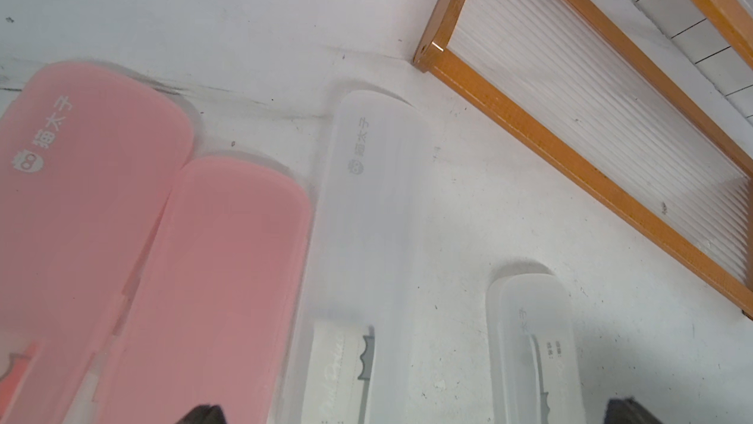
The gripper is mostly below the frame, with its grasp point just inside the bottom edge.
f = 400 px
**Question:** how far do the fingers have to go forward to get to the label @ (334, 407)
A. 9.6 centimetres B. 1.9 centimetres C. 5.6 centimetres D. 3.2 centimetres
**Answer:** A

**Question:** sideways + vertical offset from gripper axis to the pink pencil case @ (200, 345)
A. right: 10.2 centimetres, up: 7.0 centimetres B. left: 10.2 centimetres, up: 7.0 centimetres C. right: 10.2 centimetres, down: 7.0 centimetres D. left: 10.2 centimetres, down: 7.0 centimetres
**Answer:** D

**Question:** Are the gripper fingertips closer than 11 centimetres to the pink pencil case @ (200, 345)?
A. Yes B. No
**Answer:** B

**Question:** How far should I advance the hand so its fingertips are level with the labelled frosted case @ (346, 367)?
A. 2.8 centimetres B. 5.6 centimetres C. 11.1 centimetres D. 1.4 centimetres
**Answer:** C

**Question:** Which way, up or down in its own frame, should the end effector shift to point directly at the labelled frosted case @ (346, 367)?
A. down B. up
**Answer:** A

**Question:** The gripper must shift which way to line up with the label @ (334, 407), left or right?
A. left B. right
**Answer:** A

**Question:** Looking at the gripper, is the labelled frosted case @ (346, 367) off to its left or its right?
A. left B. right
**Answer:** A

